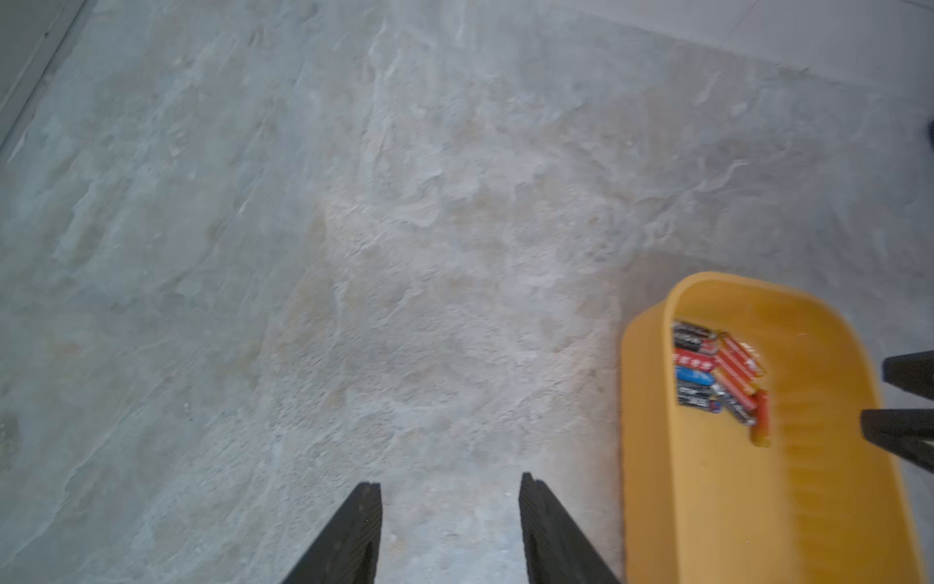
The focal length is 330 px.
- Looking at this frame, should the TCP go left to align with the shallow yellow plastic storage box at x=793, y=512?
- No
- Looking at this frame, should the TCP go left to align with the blue battery?
- No
- How far does the hand need to go straight ahead to be even with the shallow yellow plastic storage box?
- 93 mm
